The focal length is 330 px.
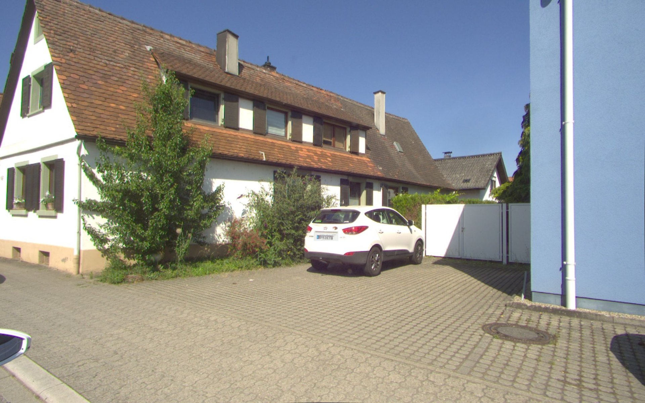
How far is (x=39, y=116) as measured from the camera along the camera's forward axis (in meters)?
9.57

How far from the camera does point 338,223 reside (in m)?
7.61

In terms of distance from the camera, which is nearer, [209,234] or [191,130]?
[191,130]

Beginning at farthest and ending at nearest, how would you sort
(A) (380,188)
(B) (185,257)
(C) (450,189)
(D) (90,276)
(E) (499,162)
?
(E) (499,162), (C) (450,189), (A) (380,188), (B) (185,257), (D) (90,276)

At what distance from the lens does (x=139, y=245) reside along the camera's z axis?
767 cm

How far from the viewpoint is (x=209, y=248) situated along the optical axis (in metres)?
9.68

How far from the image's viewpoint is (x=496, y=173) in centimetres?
2613

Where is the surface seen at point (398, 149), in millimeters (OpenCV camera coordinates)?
(4214, -3124, 18318)

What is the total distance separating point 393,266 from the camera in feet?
30.7

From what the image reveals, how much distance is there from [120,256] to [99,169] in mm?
2145

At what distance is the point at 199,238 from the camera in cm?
931

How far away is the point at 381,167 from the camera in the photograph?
51.8ft

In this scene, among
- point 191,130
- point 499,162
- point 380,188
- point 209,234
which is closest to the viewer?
point 191,130

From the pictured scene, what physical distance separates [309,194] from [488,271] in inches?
216

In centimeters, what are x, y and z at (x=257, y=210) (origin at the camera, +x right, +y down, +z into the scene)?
(-217, 8, 1087)

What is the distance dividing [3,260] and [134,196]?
18.9 ft

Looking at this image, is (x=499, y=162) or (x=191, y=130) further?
(x=499, y=162)

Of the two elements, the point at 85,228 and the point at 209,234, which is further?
the point at 209,234

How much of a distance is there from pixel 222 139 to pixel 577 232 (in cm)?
914

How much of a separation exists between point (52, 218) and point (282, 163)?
21.5 ft

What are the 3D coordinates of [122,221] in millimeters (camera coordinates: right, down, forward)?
(-4322, 296, 7115)

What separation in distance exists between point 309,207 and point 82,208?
5.88 metres

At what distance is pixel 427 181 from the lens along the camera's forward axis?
17706 mm
